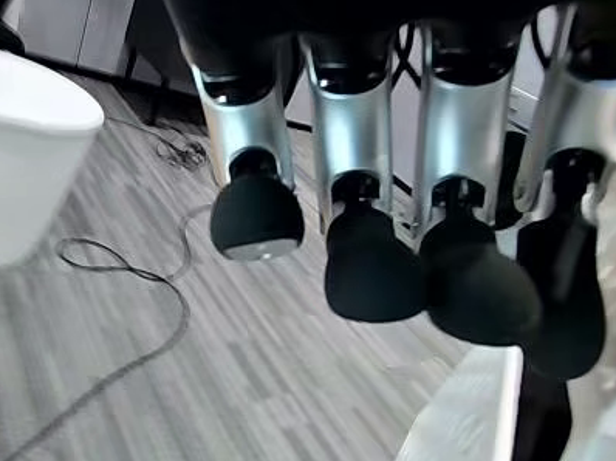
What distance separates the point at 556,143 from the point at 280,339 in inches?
54.29

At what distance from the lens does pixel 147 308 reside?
1187mm

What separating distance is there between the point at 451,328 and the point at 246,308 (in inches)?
54.86

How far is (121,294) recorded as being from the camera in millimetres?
1175

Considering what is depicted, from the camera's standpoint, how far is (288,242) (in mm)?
96

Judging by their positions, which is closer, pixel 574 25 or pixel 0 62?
pixel 574 25

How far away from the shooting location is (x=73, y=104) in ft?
3.37

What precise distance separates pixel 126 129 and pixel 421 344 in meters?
1.50

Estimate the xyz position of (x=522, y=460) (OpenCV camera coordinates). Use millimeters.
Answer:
(77, 83, 178)

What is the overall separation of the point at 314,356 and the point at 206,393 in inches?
18.02

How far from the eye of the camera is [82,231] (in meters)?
1.29

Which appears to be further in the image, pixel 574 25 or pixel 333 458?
pixel 333 458

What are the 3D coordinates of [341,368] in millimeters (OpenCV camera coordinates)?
(102, 429, 1480)

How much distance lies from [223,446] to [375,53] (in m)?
1.03

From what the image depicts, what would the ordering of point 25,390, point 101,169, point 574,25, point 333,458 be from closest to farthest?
point 574,25 → point 25,390 → point 333,458 → point 101,169

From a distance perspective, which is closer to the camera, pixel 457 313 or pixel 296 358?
pixel 457 313

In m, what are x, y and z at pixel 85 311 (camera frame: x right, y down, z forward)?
(-0.509, 0.186, 1.055)

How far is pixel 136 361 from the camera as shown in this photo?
1026 millimetres

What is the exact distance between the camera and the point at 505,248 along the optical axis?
0.10 m

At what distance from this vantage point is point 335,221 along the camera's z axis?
0.10 metres

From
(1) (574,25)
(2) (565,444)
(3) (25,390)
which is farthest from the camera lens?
(3) (25,390)

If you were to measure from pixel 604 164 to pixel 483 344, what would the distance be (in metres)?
0.04

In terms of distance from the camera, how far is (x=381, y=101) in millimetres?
93
